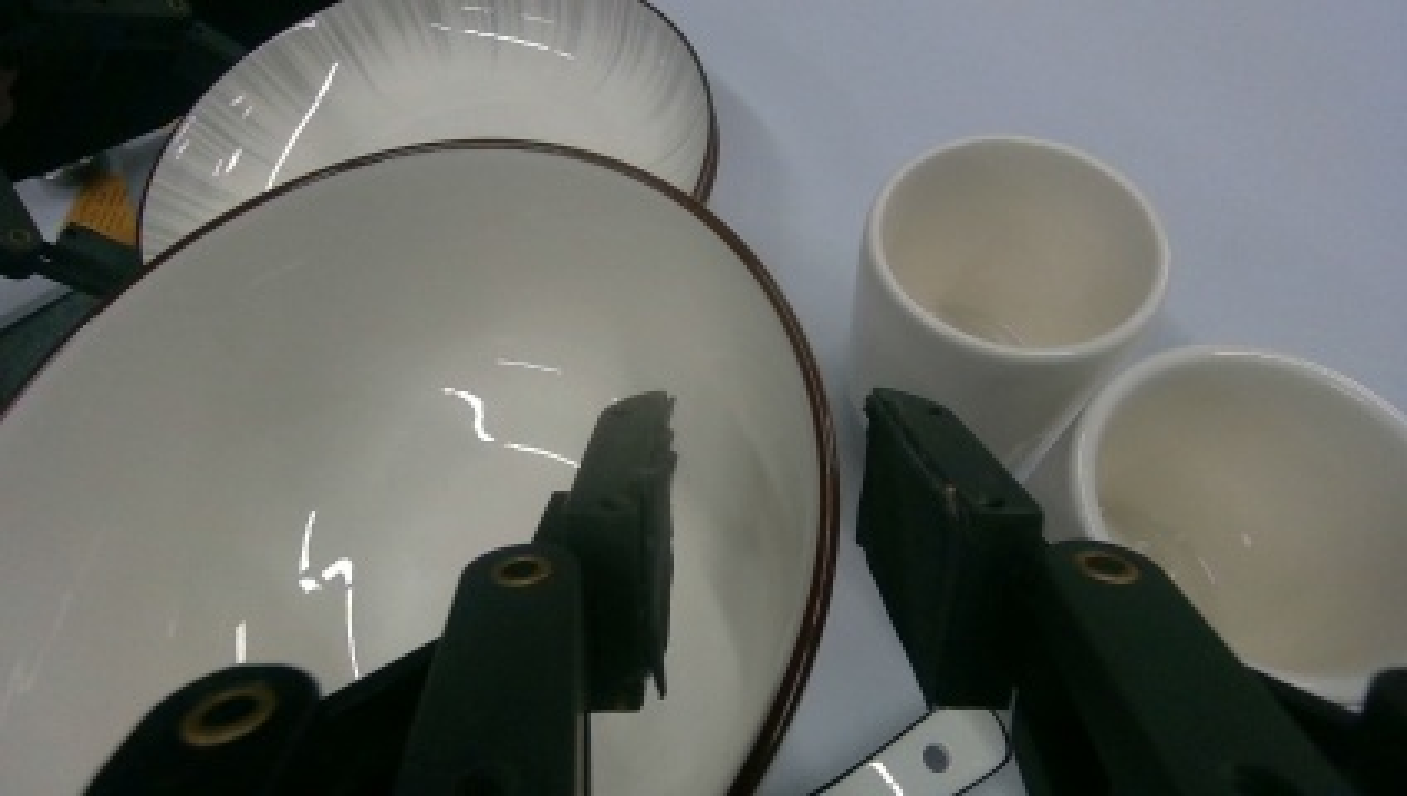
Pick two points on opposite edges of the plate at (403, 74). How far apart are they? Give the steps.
True size: about 17.7 cm
Edge pixels: (172, 139), (706, 79)
Size in pixels = sqrt((706 - 172)^2 + (139 - 79)^2) = 537 px
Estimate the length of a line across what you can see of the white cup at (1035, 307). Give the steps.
True size: about 5.7 cm
Edge pixels: (864, 236), (1130, 347)
Size in pixels = sqrt((1130 - 864)^2 + (347 - 236)^2) = 288 px
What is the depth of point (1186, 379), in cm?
13.7
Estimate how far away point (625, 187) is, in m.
0.104
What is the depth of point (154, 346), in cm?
12.9
